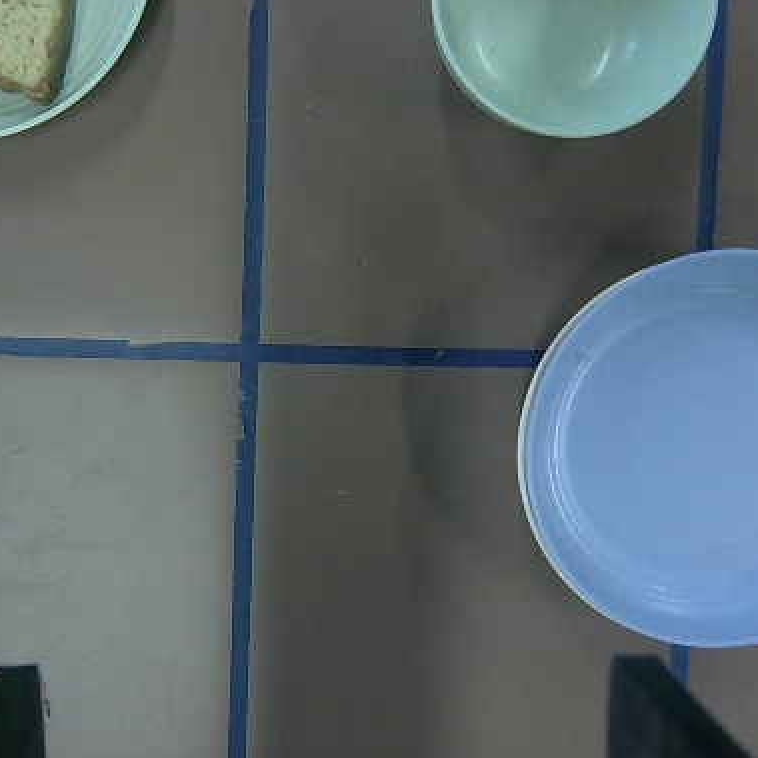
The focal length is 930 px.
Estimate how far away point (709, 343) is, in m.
0.49
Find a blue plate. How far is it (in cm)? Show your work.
Position in the image: (703, 441)
Edge pixels: (700, 255), (700, 645)
Apparent span = 645 - 255 = 390 px
True span ≈ 20.0 cm
Depth = focal length × true span / apparent span = 930 × 20.0 / 390 = 47.7 cm
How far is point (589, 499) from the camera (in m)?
0.49
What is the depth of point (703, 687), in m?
0.51
